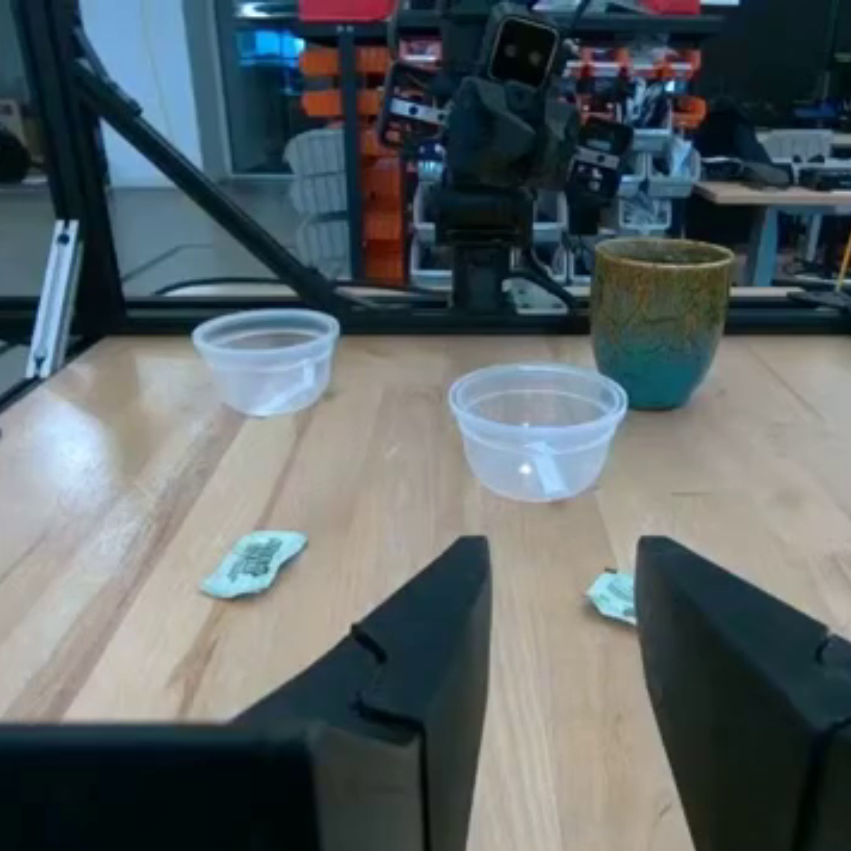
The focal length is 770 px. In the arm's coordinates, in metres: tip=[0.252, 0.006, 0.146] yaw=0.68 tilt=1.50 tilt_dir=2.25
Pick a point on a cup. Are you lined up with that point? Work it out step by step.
Cup: pixel (658, 276)
Spot straight below the gripper: below the picture
Offset right in the picture ≈ 0.105 m
Offset up in the picture ≈ 0.416 m
Picture right, in the arm's axes = (cos(yaw), sin(yaw)) = (cos(0.68), sin(0.68)) = (0.778, 0.629)
Picture up, in the arm's axes = (-sin(yaw), cos(yaw)) = (-0.629, 0.778)
Move = offset right · picture right + offset up · picture up = 0.105 · (0.778, 0.629) + 0.416 · (-0.629, 0.778) = (-0.180, 0.390) m
Target = tip + move = (0.252, 0.006) + (-0.180, 0.390) = (0.072, 0.396) m
Distance to move = √((-0.180)² + 0.390²) = 0.430 m
Lined up (within 0.02 m)? 0.430 ≥ 0.02, so no
